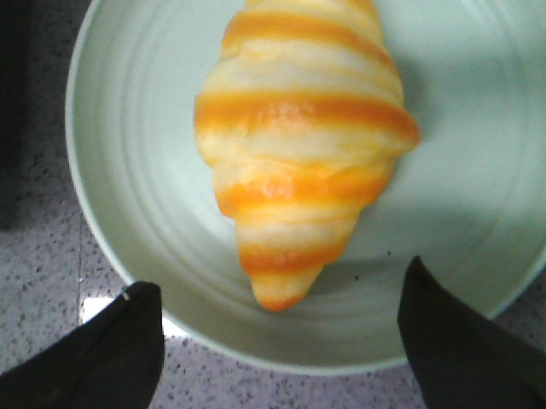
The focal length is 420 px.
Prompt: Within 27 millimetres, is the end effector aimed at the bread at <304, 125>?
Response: no

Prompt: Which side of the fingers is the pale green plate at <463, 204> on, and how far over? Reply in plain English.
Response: Something like 75 millimetres right.

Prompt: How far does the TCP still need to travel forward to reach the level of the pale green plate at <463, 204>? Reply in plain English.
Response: Roughly 62 millimetres.

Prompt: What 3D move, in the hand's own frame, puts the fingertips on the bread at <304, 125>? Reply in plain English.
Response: The gripper should go 8 millimetres right, 44 millimetres up and 37 millimetres forward.

